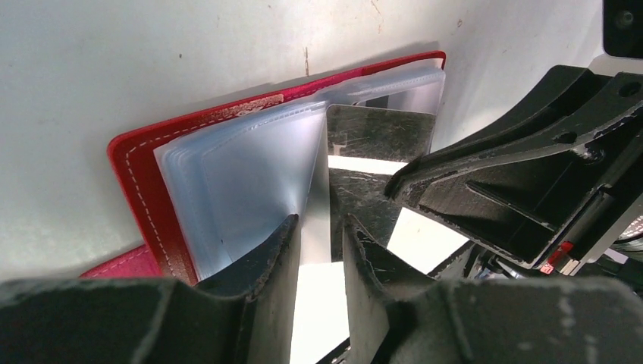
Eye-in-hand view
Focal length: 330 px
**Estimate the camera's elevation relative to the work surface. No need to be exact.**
around 99 millimeters

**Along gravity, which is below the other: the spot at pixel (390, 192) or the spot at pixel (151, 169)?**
the spot at pixel (151, 169)

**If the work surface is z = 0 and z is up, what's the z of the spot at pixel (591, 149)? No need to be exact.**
around 81 millimeters

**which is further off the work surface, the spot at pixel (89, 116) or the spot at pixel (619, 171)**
the spot at pixel (619, 171)

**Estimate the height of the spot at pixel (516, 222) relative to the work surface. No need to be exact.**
around 69 millimeters

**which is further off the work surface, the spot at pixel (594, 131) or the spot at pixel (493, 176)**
the spot at pixel (594, 131)

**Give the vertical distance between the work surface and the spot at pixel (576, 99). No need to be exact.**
around 61 millimeters

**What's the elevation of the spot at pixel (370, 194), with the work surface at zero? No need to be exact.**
around 17 millimeters

